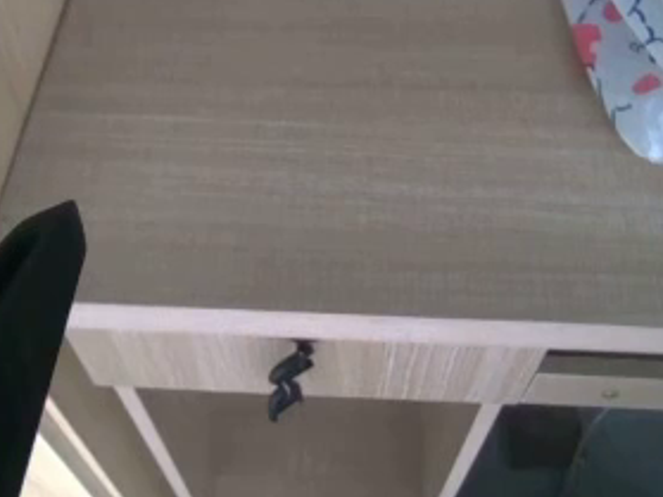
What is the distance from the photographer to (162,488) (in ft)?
2.917

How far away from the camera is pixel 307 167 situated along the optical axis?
1.497ft

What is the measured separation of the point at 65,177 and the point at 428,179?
20.8 centimetres

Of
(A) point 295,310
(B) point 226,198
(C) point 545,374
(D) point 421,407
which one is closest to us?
(A) point 295,310

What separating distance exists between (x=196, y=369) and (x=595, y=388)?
0.848ft

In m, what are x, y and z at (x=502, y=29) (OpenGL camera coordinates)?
(0.115, 0.145, -0.529)

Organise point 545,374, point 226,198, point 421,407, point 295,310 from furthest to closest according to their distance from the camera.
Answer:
point 421,407, point 545,374, point 226,198, point 295,310

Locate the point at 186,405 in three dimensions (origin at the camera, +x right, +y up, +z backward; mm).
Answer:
(-152, -166, -820)

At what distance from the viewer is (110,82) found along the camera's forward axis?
1.605ft

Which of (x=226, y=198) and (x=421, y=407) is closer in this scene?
(x=226, y=198)

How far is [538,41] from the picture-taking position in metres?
0.523

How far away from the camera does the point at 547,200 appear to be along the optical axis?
0.449 m

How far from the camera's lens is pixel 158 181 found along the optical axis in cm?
44.5

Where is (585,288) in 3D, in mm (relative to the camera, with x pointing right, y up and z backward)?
(134, -22, -416)

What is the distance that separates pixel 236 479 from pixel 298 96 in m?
0.602

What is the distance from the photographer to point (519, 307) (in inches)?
16.05

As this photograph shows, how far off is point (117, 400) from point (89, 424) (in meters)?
0.068

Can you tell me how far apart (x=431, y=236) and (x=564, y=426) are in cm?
78.4

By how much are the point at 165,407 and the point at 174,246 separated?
32.9cm

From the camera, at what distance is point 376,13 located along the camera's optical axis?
53.3 centimetres

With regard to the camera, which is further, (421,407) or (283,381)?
(421,407)

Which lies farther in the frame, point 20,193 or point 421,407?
point 421,407

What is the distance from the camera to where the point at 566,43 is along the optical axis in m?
0.522
